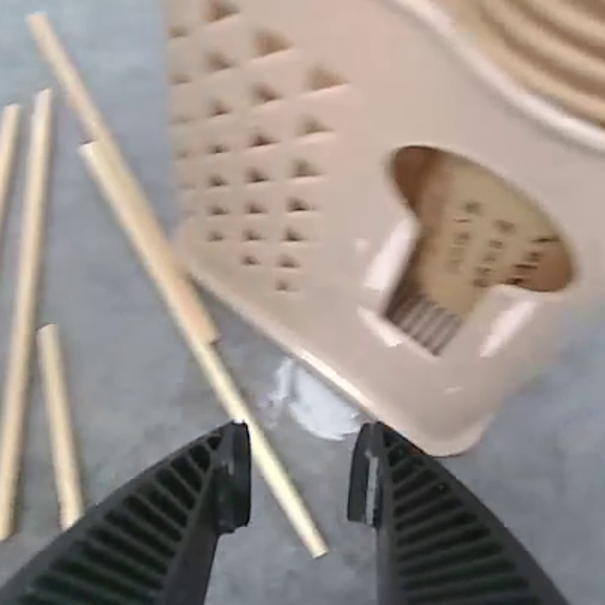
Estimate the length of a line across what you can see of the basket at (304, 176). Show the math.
Actual size ≈ 12.8 cm
Edges: (165, 14), (595, 310)
Size in pixels = √((595 - 165)² + (310 - 14)²) = 522 px
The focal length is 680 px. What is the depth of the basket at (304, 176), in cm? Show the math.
Distance from the camera = focal length × actual size / size in pixels = 680 × 12.8 / 522 = 16.7 cm
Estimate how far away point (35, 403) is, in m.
0.240
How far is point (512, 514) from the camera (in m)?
0.242
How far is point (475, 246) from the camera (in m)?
0.164
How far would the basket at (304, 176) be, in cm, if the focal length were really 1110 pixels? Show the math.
Distance from the camera = focal length × actual size / size in pixels = 1110 × 12.8 / 522 = 27.2 cm
